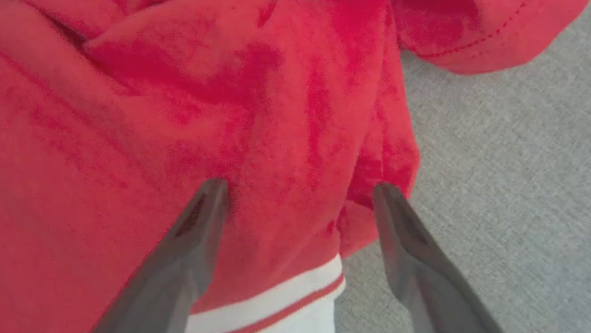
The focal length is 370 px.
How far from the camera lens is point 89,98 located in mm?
118

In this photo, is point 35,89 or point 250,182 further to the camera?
point 35,89

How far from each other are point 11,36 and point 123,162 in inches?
2.33

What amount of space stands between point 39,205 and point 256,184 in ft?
0.29

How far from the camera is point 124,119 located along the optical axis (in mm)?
115

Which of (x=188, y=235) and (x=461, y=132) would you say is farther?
(x=461, y=132)

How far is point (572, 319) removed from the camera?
14.8 cm

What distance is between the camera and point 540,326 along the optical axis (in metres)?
0.15

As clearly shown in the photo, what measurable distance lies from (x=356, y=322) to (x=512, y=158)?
9.0 cm

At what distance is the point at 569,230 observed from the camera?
0.15 meters

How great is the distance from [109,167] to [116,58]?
3.8 cm

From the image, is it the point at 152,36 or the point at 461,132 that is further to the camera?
the point at 461,132

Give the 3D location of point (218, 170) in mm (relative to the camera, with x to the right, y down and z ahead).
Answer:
(-23, 1, 112)

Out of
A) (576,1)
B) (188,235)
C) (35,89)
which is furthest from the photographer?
(35,89)

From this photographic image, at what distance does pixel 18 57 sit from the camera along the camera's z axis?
0.12 metres

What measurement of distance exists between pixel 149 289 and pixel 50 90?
3.86 inches

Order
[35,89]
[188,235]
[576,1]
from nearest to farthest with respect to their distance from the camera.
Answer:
1. [188,235]
2. [576,1]
3. [35,89]

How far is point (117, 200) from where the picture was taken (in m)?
0.13

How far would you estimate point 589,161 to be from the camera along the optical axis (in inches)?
5.92

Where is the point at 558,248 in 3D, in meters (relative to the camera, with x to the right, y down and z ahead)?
(0.104, 0.033, 0.148)

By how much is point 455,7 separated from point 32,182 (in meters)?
0.16

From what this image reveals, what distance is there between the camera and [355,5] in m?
0.11

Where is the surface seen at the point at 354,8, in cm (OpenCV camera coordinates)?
(1.8, -4.7, 10.9)
